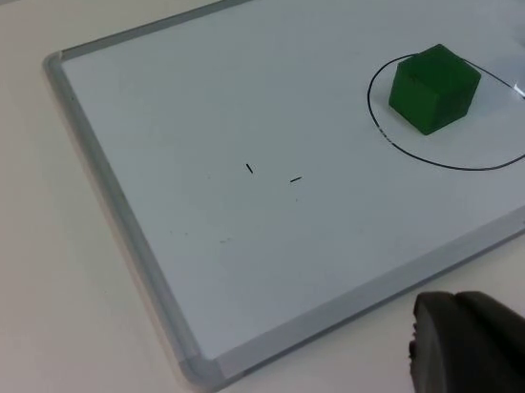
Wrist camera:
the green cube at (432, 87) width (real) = 75 millimeters
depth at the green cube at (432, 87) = 486 millimeters
